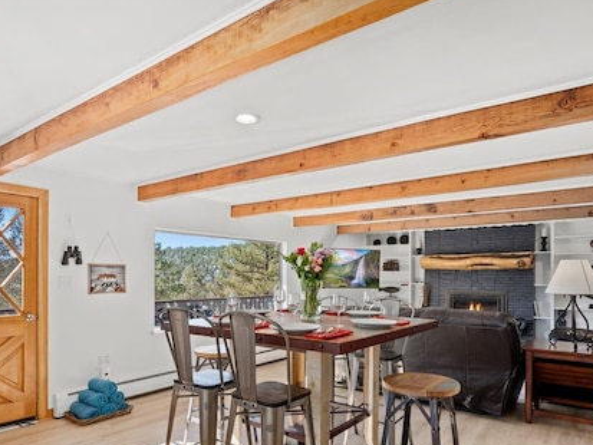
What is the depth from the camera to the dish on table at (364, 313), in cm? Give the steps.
Edge pixels: (346, 313), (382, 313)
Physical size parallel to the image plane ≈ 24.8 cm
Size in the image = 382 - 346 = 36 px
Focal length ≈ 450 px
Distance = focal length * physical size / size in the image = 450 * 24.8 / 36 = 310.0 cm
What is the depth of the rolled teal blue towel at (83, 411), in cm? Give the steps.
Edge pixels: (70, 405), (99, 415)
Physical size parallel to the image plane ≈ 26.7 cm
Size in the image = sqrt((99 - 70)^2 + (415 - 405)^2) = 31 px
Distance = focal length * physical size / size in the image = 450 * 26.7 / 31 = 387.6 cm
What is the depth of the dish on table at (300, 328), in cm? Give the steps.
Edge pixels: (281, 328), (319, 328)
Physical size parallel to the image plane ≈ 18.7 cm
Size in the image = 319 - 281 = 38 px
Distance = focal length * physical size / size in the image = 450 * 18.7 / 38 = 221.4 cm
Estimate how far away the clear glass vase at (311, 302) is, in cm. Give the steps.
Edge pixels: (311, 279), (311, 319)
Physical size parallel to the image plane ≈ 23.3 cm
Size in the image = 319 - 279 = 40 px
Distance = focal length * physical size / size in the image = 450 * 23.3 / 40 = 262.1 cm
